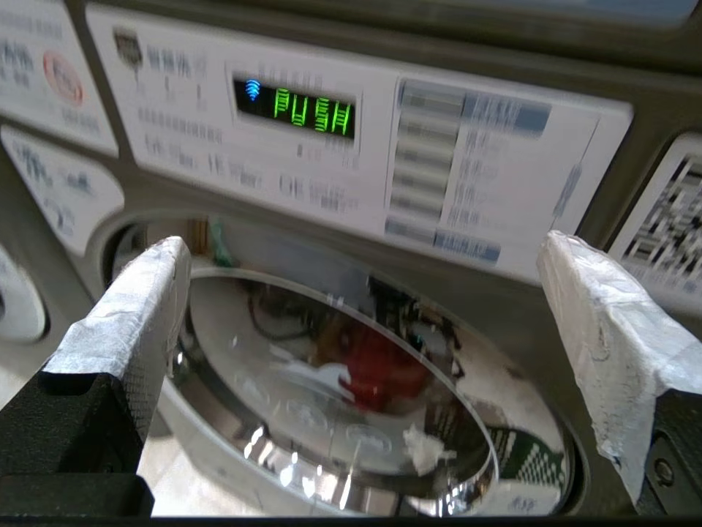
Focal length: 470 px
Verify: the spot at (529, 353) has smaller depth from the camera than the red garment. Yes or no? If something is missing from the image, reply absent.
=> yes
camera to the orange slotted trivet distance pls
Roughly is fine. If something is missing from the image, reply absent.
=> absent
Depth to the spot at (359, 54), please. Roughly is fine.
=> 19 cm
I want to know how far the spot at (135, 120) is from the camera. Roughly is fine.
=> 27 cm
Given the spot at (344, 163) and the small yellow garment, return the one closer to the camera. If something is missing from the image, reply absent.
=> absent
